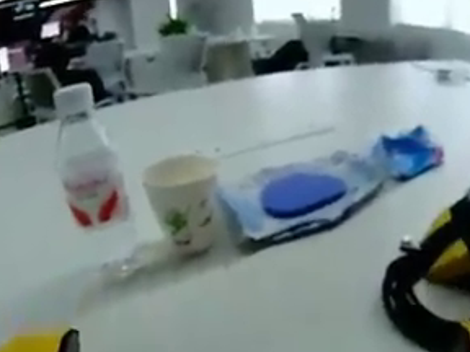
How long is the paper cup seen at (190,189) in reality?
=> 9.6 cm
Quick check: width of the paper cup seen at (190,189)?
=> 5.7 cm
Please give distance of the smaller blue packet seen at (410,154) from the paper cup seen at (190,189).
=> 35.1 cm
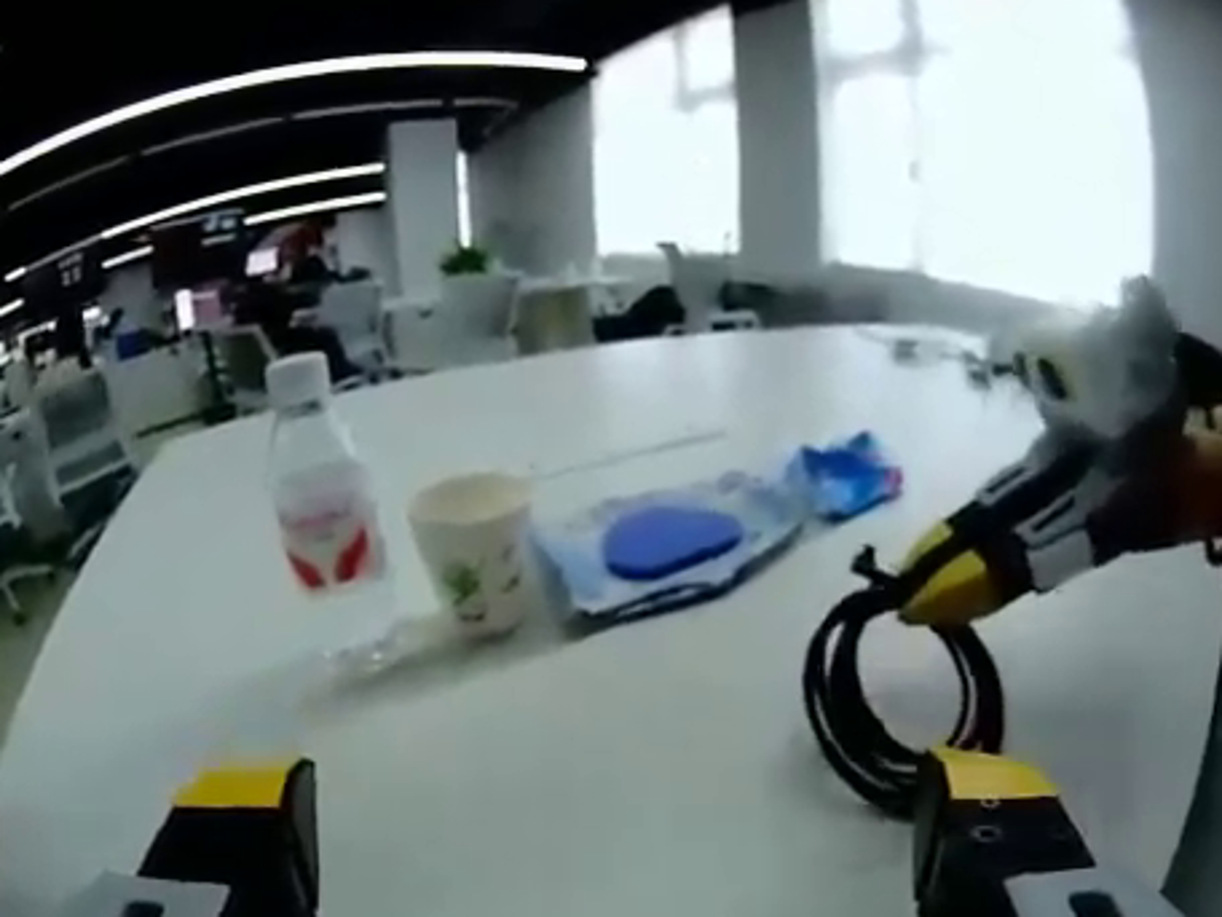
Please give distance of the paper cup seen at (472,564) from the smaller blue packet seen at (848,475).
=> 36.0 cm
